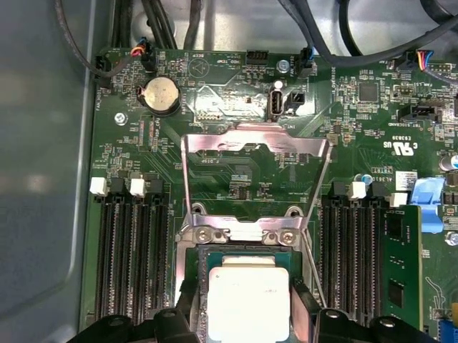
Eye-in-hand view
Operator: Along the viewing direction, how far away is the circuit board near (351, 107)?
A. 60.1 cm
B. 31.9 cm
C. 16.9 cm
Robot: C
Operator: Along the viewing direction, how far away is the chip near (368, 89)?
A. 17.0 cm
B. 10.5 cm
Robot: A
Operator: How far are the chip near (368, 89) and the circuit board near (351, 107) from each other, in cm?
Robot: 1.6 cm.
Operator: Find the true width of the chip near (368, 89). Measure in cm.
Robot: 1.2 cm.
